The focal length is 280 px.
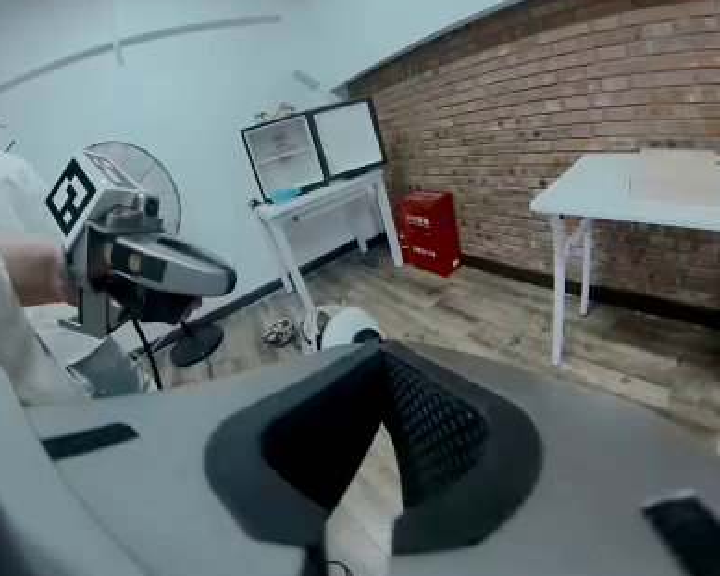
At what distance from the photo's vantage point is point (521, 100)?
38.16 inches

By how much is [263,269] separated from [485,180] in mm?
1807

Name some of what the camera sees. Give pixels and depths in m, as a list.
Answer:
- brick wall (567, 78): 0.749 m

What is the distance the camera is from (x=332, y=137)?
5.088 feet

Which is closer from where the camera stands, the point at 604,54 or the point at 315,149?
the point at 604,54

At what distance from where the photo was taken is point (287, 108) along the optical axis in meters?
1.540

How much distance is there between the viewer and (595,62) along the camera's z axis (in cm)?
62.3

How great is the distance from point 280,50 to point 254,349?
2.245 m

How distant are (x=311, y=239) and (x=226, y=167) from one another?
3.018 feet

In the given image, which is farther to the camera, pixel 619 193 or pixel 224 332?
pixel 224 332

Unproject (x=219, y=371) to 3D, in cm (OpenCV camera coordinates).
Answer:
(-88.3, 55.6, 175.0)

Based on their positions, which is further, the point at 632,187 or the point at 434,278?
the point at 434,278

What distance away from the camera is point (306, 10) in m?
1.537

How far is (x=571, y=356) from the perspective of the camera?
1.080 m

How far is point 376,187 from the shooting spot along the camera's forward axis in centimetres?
184.2

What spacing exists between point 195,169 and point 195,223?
38.9 cm

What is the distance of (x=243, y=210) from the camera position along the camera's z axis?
2.037 meters

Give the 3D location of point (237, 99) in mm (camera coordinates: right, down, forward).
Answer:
(-955, -1345, 1691)
